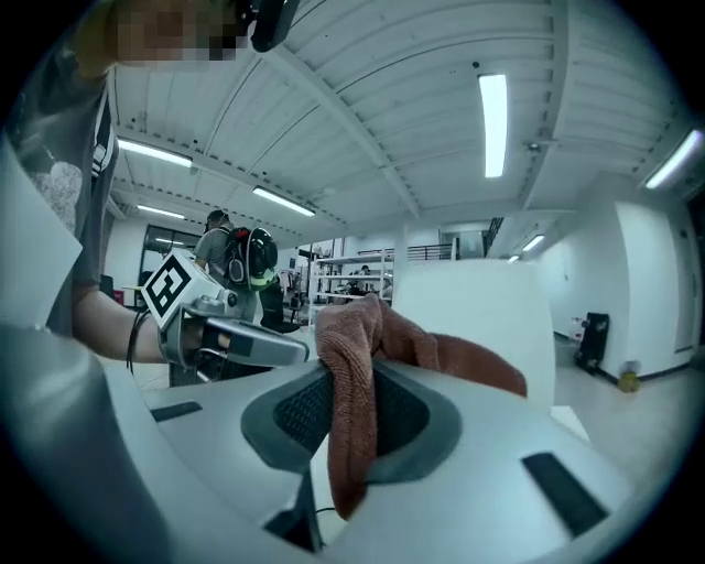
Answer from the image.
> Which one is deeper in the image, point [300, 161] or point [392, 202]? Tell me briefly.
Point [392, 202] lies farther out.
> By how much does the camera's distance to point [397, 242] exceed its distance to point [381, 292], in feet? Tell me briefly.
About 1.6 feet further away.
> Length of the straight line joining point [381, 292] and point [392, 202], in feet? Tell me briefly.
Looks like 5.7 feet.
